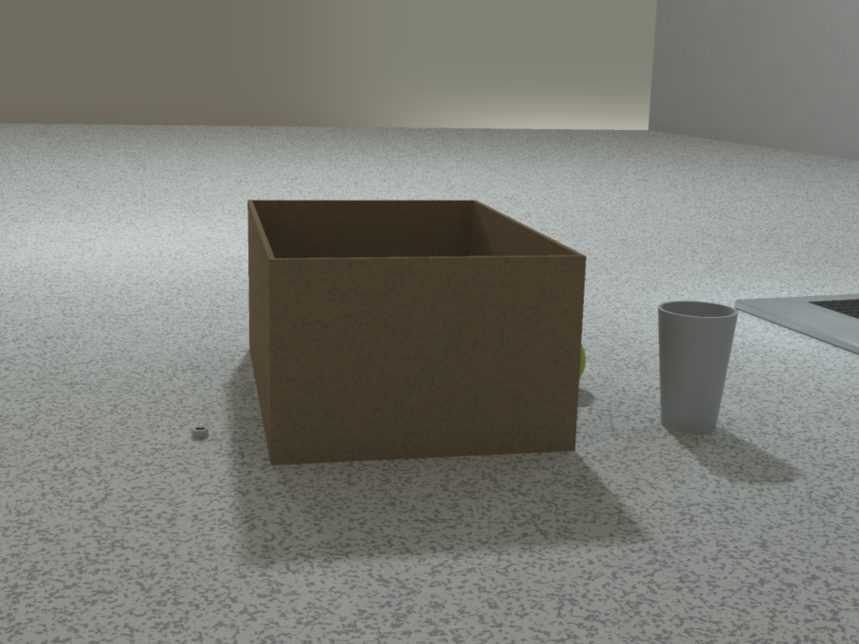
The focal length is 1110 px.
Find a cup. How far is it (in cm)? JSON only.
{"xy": [693, 363], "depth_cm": 98.8}
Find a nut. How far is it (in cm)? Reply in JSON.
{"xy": [200, 432], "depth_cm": 96.3}
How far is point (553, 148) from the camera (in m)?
4.491
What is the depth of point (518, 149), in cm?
435.6
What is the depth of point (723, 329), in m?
0.981
